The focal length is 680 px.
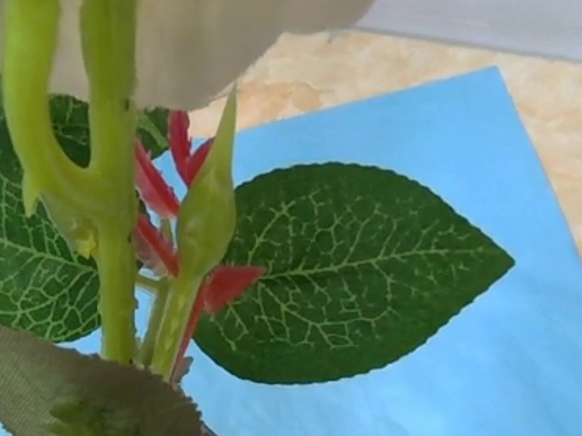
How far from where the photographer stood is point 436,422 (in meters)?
0.42

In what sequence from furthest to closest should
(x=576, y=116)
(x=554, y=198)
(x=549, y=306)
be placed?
1. (x=576, y=116)
2. (x=554, y=198)
3. (x=549, y=306)

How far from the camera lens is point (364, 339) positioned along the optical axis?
0.13m

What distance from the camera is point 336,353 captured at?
125 millimetres

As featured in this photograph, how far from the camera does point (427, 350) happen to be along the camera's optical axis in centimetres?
44.5

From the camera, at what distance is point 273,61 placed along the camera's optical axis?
0.61m

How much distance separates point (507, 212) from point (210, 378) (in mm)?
228

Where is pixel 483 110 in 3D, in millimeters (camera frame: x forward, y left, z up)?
(544, -137, 77)

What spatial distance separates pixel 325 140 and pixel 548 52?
17.6cm

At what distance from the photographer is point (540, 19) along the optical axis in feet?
1.83

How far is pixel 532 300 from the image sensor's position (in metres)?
0.45

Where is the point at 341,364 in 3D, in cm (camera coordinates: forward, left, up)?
(12.5, -0.9, -2.7)

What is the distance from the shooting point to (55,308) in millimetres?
108

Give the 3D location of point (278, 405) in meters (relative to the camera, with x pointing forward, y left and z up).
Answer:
(0.437, 0.009, -0.121)

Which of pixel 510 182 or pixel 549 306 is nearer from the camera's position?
pixel 549 306

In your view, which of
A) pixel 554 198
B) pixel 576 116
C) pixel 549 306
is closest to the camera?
pixel 549 306

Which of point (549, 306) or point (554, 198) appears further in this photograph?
point (554, 198)

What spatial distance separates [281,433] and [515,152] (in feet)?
0.84

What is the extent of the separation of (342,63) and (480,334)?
262 mm

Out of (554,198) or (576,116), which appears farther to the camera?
(576,116)

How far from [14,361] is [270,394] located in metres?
0.38

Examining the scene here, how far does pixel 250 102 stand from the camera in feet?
1.94

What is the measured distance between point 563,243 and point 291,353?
389 millimetres
